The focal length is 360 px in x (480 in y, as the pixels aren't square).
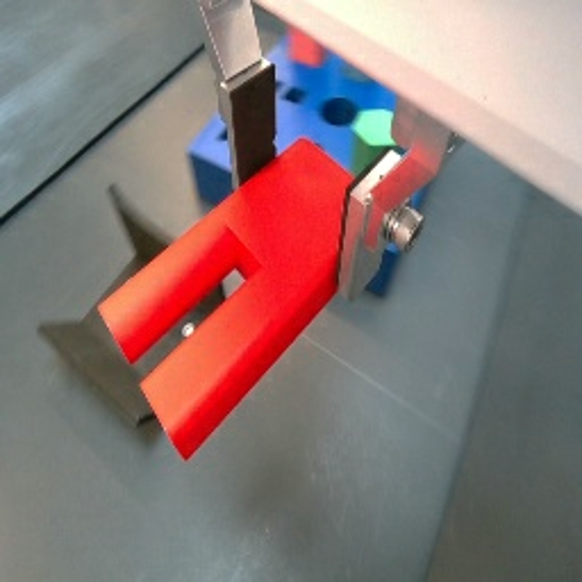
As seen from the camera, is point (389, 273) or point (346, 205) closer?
point (346, 205)

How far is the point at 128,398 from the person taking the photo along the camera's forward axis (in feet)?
0.88

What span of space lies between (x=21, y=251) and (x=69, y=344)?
0.16 metres

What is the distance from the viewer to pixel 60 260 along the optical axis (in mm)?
374

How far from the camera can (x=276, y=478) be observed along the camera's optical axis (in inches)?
10.50

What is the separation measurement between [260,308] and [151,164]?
369 millimetres

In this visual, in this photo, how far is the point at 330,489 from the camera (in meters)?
0.26

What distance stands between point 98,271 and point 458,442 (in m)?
0.35

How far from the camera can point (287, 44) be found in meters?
0.46

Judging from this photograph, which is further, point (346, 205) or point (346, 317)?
point (346, 317)

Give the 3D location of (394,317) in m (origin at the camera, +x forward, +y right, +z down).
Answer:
(0.326, 0.101, 0.018)

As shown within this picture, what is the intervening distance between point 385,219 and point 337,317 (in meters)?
0.22

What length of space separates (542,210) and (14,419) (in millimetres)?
512

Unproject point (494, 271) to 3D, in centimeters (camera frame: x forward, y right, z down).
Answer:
(34.4, 20.5, -1.4)

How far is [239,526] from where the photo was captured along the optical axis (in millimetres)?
253

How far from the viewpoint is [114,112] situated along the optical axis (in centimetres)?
47.7

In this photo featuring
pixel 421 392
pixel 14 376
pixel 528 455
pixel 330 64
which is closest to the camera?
pixel 528 455

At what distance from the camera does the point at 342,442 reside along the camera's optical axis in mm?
277

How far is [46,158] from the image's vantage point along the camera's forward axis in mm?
427

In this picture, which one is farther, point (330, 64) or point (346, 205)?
point (330, 64)

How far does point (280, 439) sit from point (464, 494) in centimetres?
13.4

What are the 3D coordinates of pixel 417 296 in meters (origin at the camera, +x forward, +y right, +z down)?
(0.335, 0.125, 0.004)

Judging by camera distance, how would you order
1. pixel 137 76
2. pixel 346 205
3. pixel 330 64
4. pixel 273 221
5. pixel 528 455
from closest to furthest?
pixel 346 205
pixel 273 221
pixel 528 455
pixel 330 64
pixel 137 76
